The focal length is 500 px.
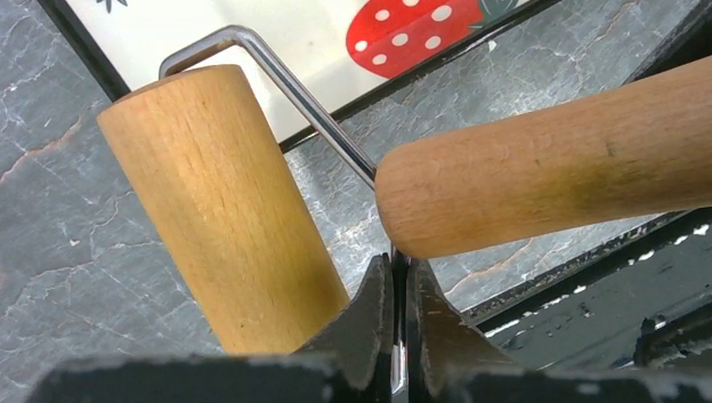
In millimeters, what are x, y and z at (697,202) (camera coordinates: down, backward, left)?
(0, -84, -63)

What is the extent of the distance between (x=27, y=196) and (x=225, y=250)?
182mm

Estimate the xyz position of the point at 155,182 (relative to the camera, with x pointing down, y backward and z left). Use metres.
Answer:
(-0.005, -0.129, 0.049)

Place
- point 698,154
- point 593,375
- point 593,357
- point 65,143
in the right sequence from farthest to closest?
point 593,357
point 65,143
point 698,154
point 593,375

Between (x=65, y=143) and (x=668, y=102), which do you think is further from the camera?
(x=65, y=143)

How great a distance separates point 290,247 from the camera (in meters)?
0.135

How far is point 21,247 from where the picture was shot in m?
0.268

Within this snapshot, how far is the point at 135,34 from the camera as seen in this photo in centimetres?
22.9

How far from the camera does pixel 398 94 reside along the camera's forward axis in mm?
238

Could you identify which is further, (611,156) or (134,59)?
(134,59)

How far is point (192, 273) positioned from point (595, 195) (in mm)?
102

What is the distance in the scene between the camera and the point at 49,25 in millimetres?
234

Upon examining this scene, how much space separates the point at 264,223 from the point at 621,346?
24.7 centimetres

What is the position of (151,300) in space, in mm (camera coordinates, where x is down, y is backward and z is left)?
(53, -276, 109)

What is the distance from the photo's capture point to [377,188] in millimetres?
113

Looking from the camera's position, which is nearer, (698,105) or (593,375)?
(593,375)

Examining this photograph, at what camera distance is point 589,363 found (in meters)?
0.282

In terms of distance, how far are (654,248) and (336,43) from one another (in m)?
0.203

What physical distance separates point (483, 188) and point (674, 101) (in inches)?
1.51

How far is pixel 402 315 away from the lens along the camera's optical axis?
0.358ft

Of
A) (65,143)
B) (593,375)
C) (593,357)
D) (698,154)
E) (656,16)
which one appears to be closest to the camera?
(593,375)

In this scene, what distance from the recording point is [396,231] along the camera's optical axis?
111 millimetres
